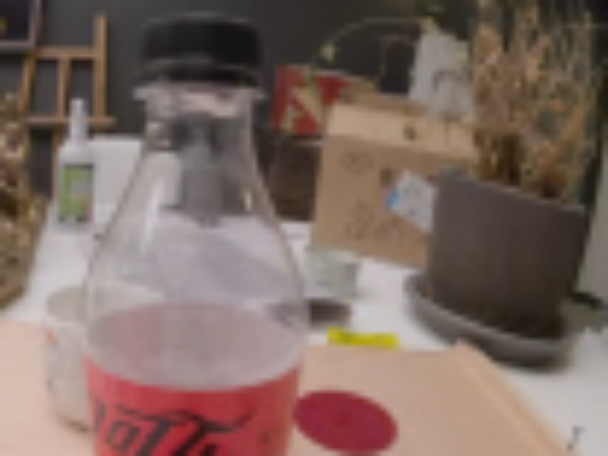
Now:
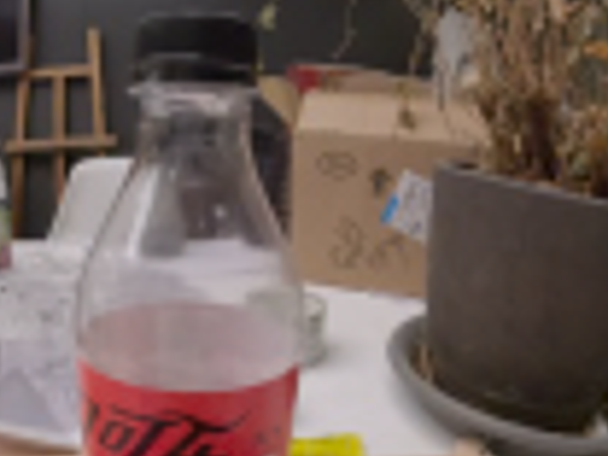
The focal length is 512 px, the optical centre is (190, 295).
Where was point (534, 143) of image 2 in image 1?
[505, 161]
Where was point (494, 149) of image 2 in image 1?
[480, 163]
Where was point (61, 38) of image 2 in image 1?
[69, 20]
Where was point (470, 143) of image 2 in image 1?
[460, 156]
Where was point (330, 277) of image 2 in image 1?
[344, 245]
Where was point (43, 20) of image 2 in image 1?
[54, 2]
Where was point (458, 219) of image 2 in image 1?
[457, 204]
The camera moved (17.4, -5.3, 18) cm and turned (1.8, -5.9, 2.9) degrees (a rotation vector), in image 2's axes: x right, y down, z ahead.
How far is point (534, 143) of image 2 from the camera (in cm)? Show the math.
Same point in image 1: (505, 161)
Lens distortion: too large to triangulate
Depth ≈ 31.9 cm
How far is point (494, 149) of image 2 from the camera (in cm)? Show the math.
Same point in image 1: (480, 163)
Lens distortion: too large to triangulate
Depth ≈ 35.1 cm
